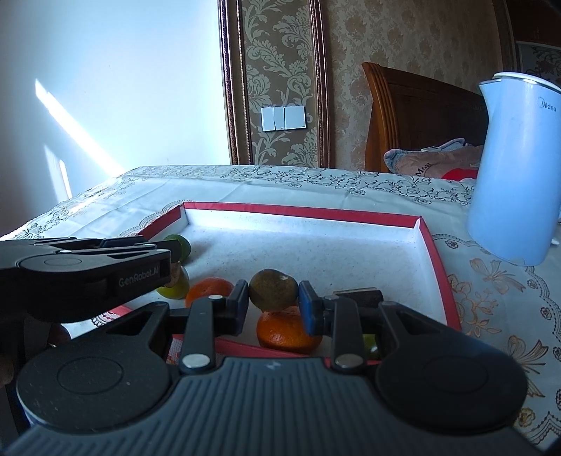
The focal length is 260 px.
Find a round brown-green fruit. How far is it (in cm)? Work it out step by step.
Location: (273, 290)
Opposite edges: (273, 269), (273, 311)
Span in the image = 311 - 269 = 42 px
True span ~ 2.4 cm
Depth = focal length * true span / span in the image = 260 * 2.4 / 42 = 14.9 cm
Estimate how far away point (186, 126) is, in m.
0.878
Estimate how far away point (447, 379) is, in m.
0.042
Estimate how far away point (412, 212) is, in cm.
36.3
